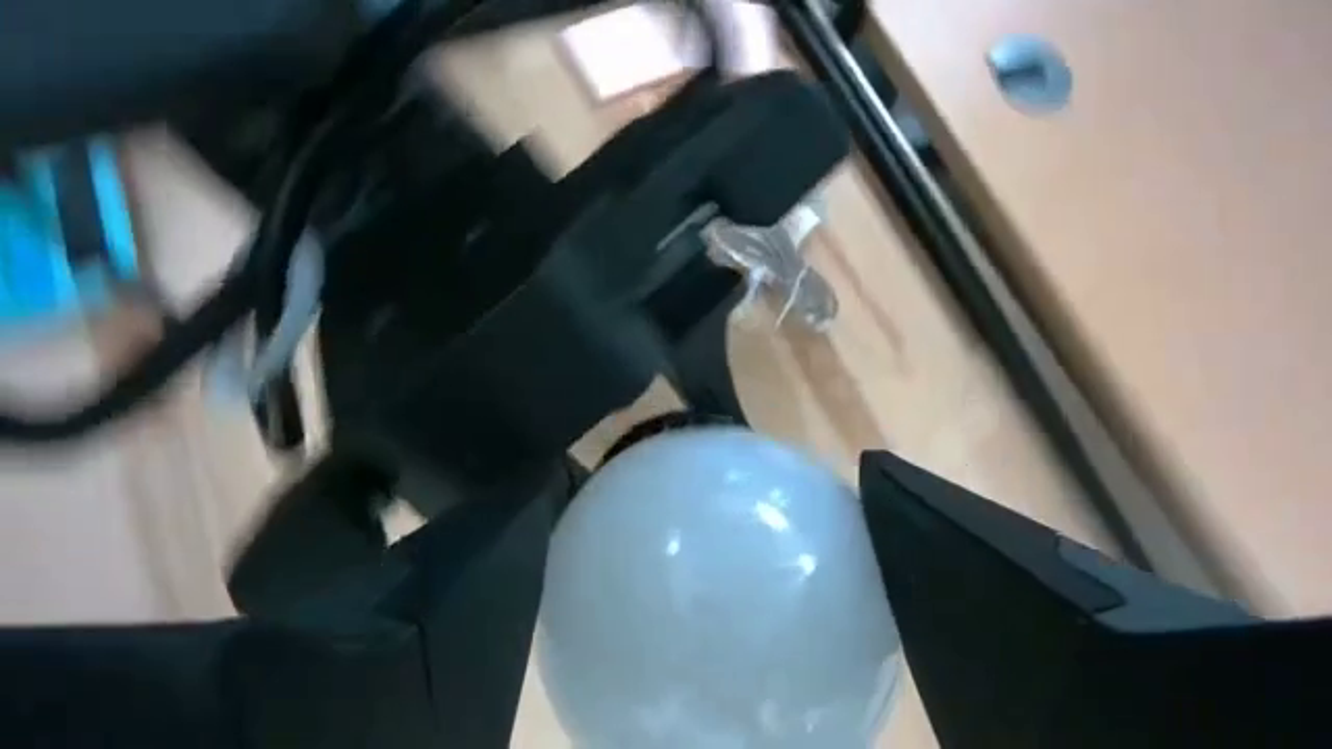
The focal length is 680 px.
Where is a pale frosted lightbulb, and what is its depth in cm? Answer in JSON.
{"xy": [719, 633], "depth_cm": 8.8}
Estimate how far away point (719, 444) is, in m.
0.100
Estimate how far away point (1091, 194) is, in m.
0.538
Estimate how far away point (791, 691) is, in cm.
8.9
